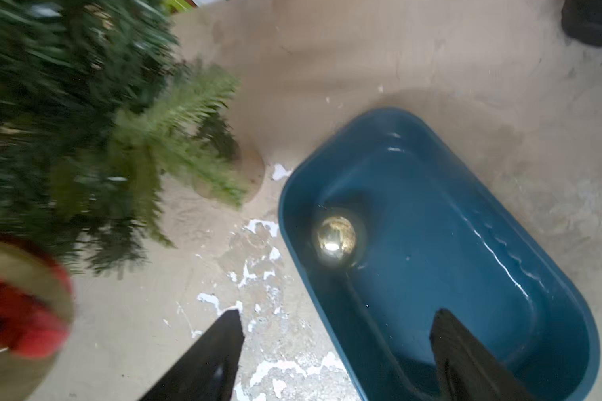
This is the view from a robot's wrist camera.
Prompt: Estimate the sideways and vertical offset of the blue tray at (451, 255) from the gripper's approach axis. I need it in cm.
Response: Move the gripper 11.1 cm right and 9.3 cm down.

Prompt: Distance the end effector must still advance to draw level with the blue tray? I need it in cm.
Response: Roughly 13.7 cm.

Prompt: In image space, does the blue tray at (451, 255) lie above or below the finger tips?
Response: In the picture, the blue tray at (451, 255) is above the finger tips.

